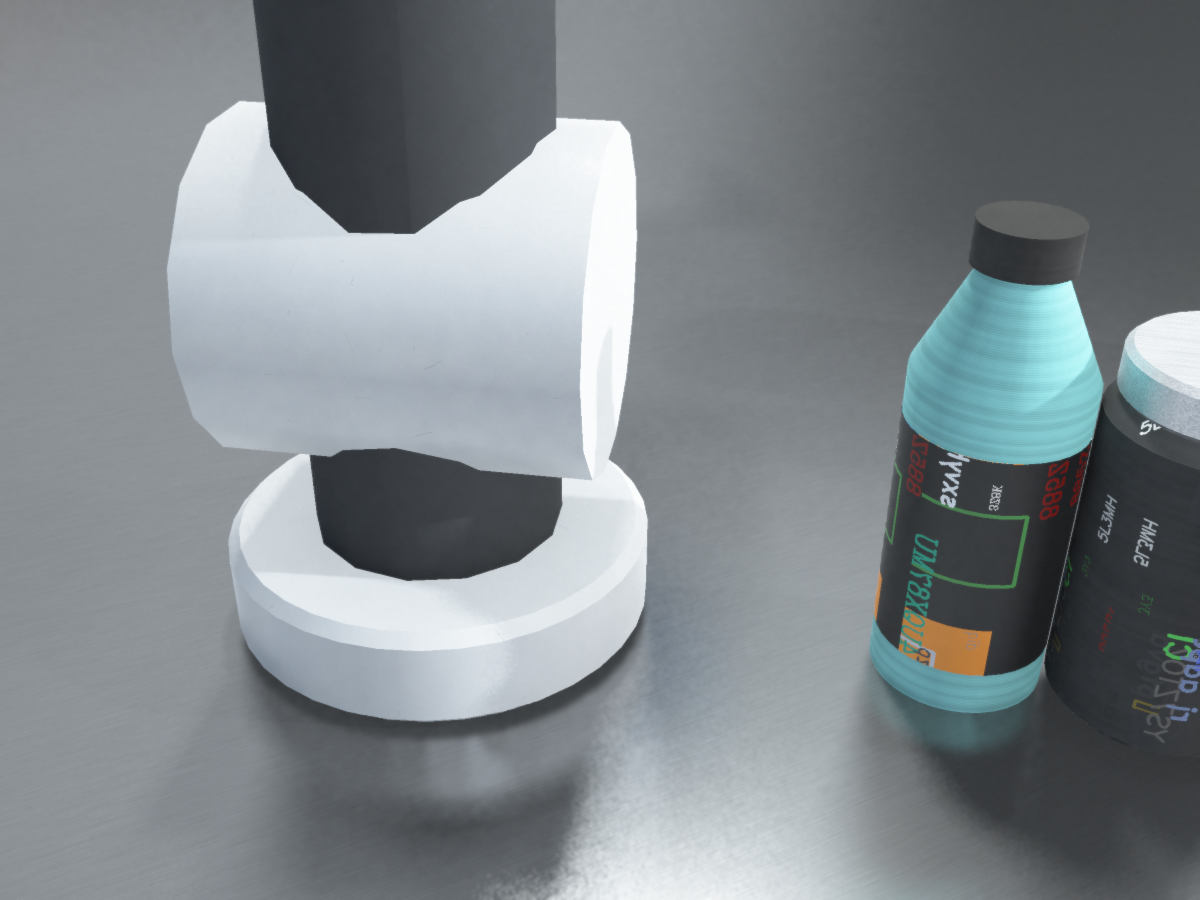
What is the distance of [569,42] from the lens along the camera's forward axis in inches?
46.14

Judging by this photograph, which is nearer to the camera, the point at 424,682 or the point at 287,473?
the point at 424,682

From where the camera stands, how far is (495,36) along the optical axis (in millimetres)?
339

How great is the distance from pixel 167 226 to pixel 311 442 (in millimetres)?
436

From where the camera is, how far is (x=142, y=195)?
2.690 feet

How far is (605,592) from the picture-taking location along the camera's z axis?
41.3cm

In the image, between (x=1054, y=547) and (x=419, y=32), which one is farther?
(x=1054, y=547)

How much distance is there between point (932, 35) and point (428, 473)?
96.4 cm

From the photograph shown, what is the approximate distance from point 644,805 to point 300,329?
0.166m

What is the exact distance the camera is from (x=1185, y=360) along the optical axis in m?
0.355

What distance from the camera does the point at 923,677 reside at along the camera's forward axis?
412 millimetres

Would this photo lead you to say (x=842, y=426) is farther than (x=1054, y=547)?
Yes

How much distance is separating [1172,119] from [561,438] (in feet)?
2.574

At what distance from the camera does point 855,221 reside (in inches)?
30.99

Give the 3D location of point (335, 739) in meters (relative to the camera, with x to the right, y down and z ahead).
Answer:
(-0.080, 0.088, 0.401)

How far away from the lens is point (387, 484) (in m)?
0.396

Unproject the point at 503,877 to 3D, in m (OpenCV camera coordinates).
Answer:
(-0.026, 0.115, 0.355)

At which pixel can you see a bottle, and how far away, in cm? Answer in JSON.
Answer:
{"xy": [989, 468], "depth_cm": 36.9}
